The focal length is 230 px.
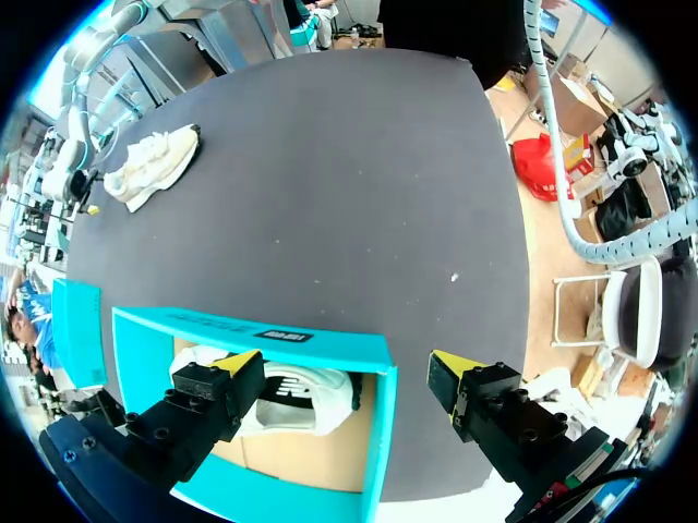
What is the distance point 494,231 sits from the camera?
0.30 meters

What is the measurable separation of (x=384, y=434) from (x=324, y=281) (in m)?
0.21

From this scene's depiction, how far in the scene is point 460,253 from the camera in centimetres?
29.7

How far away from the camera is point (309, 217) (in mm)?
325

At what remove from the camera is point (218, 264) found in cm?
33.1

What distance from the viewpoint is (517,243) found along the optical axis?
0.948ft

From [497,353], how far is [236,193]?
0.49 m

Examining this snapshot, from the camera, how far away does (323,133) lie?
0.35 meters

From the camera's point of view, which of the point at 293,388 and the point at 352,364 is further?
the point at 293,388

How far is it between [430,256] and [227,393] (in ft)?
0.95

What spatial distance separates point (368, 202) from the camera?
1.050 ft

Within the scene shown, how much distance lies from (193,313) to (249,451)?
0.26 m

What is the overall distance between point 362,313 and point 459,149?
0.31 meters

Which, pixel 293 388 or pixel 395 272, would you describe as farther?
pixel 395 272

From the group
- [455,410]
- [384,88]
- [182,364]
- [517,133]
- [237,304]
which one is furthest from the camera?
[517,133]

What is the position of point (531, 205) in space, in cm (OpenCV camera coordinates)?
(112.6, -37.5, 104.0)

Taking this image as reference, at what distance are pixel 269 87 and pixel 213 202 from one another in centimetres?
30.0

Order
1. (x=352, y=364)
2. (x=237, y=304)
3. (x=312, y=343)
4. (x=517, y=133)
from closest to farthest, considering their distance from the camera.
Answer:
(x=352, y=364)
(x=312, y=343)
(x=237, y=304)
(x=517, y=133)

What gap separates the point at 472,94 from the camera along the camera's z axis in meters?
0.33

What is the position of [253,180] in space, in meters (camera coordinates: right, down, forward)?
(-0.157, -0.145, 0.346)

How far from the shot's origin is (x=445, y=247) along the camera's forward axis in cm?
30.0

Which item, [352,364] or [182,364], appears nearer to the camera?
[352,364]

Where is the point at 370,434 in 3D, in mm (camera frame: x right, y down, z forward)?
(33, 242, 268)
